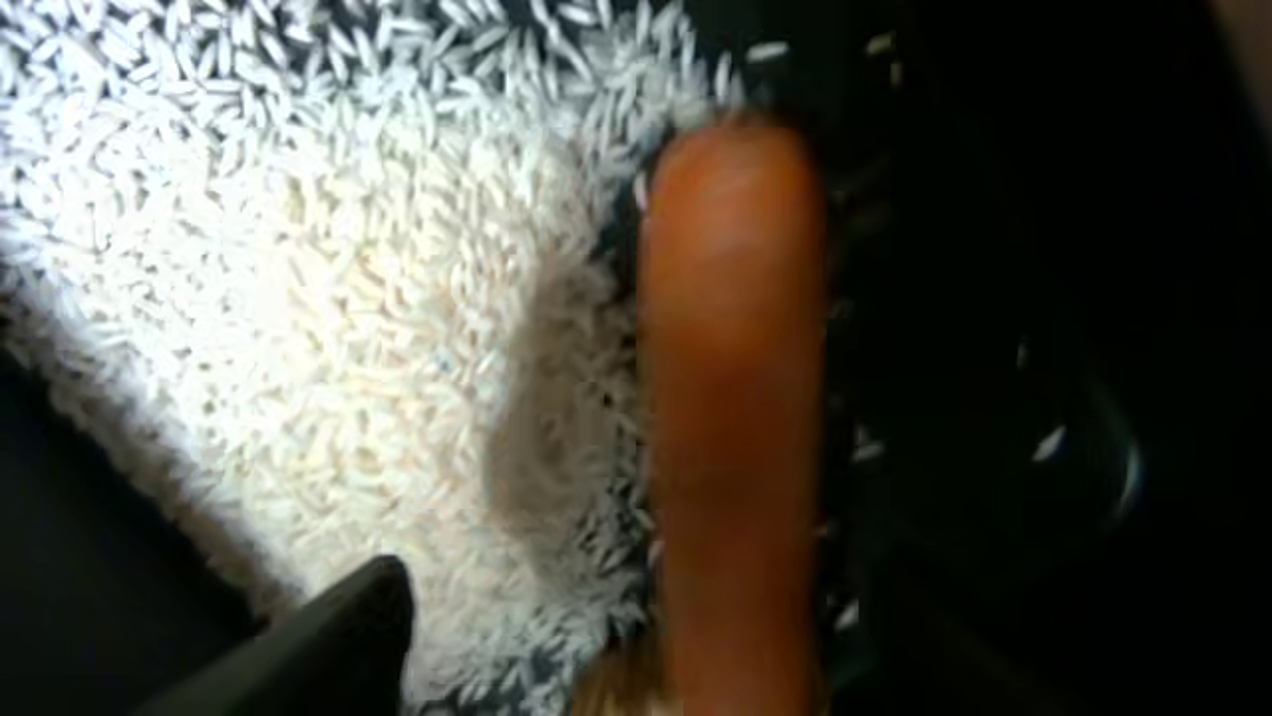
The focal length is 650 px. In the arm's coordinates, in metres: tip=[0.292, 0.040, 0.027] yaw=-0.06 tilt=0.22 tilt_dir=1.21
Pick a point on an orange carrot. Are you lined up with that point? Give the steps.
Orange carrot: pixel (726, 416)
Going straight down, the gripper lands at: (625, 495)
Gap right in the picture ≈ 0.014 m
Gap up in the picture ≈ 0.024 m
Picture right, in the arm's axes = (cos(yaw), sin(yaw)) = (cos(-0.06), sin(-0.06)) = (0.998, -0.060)
Picture up, in the arm's axes = (-sin(yaw), cos(yaw)) = (0.060, 0.998)
Move = gap right × picture right + gap up × picture up = 0.014 × (0.998, -0.060) + 0.024 × (0.060, 0.998) = (0.015, 0.023) m
Goal = tip + move = (0.292, 0.040) + (0.015, 0.023) = (0.307, 0.063) m
Distance to move = √(0.015² + 0.023²) = 0.027 m
Lined up (within 0.02 m)? 0.027 ≥ 0.02, so no
